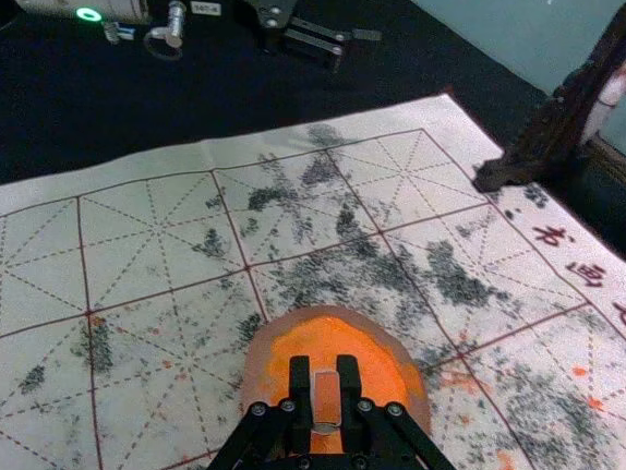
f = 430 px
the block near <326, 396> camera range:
14 cm
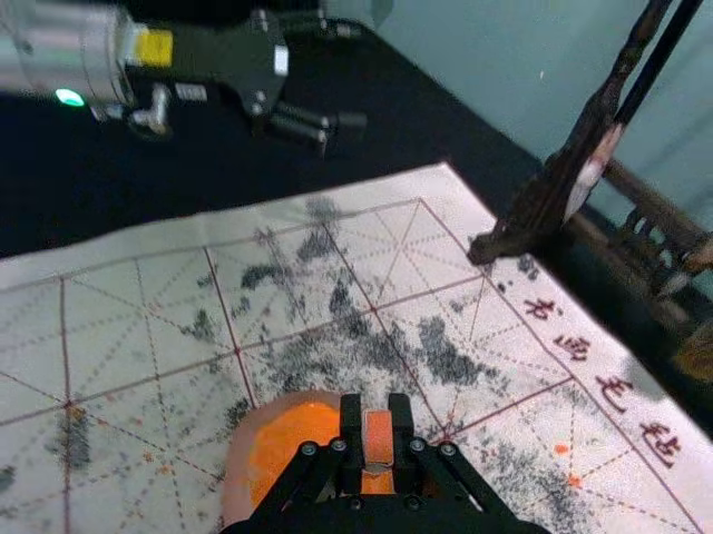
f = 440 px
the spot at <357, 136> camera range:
28 cm
